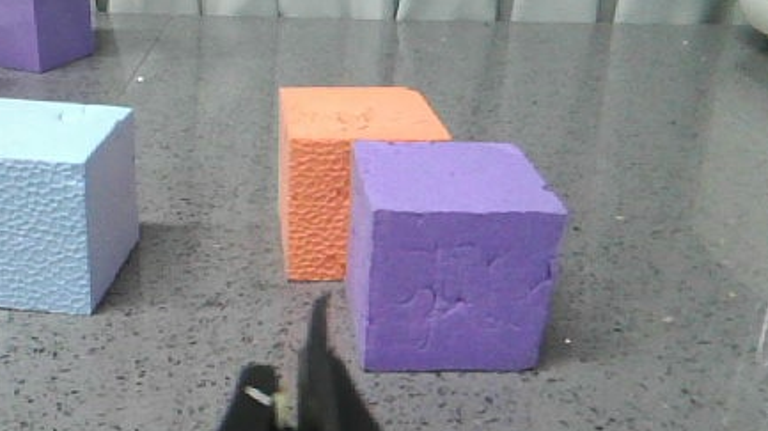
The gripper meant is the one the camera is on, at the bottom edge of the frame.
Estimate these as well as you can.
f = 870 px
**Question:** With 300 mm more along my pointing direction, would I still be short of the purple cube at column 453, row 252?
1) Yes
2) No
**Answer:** 2

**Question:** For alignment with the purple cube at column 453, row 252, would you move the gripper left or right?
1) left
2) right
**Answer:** 2

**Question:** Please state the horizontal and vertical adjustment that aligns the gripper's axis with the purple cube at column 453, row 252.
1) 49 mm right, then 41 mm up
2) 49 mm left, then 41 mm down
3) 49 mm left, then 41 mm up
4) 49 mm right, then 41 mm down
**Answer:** 4

